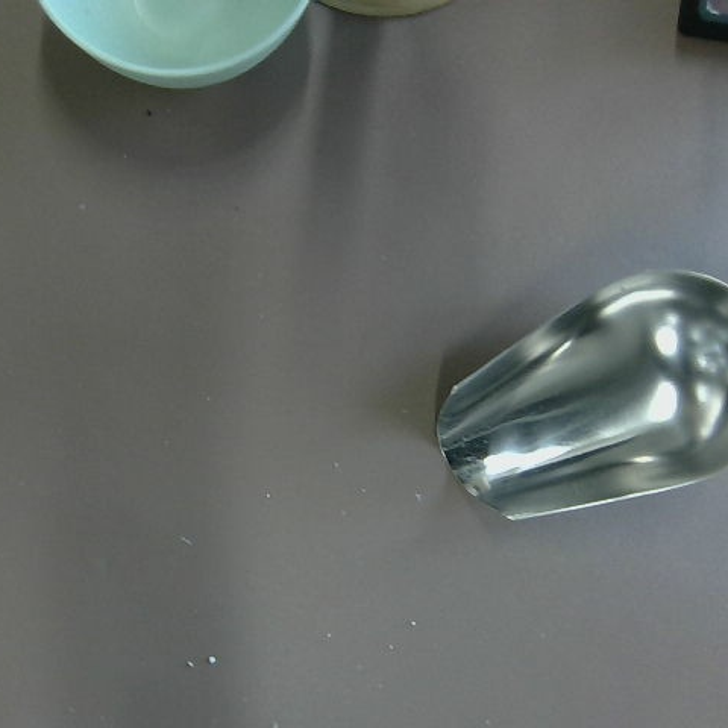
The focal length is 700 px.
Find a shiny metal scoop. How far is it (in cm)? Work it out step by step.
Position in the image: (625, 401)
Edge pixels: (578, 305), (629, 497)
Apparent size = √((629 - 578)² + (497 - 305)²) = 199 px
Physical size ≈ 9.6 cm
Distance = focal length · physical size / apparent size = 700 · 9.6 / 199 = 33.8 cm
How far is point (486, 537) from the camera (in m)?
0.354
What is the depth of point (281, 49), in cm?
35.7
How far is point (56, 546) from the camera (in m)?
0.353
